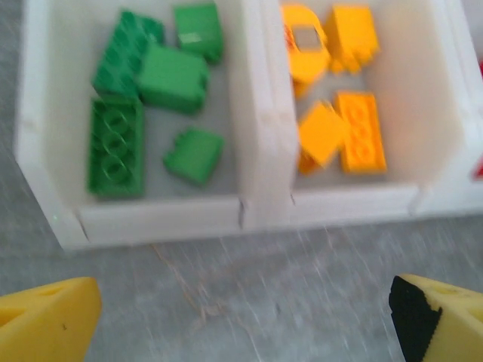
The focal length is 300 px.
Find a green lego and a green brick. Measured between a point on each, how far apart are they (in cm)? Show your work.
Green lego: at (193, 158), depth ≈ 19.4 cm
Green brick: at (136, 30), depth ≈ 21.1 cm
Offset in the image plane ≈ 10.3 cm
Depth offset = 21.1 - 19.4 = 1.7 cm
Total distance = √(offset in the image plane² + depth offset²) = √(10.3² + 1.7²) = 10.4 cm
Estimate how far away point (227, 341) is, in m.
0.20
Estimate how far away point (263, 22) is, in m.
0.16
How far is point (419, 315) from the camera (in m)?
0.08
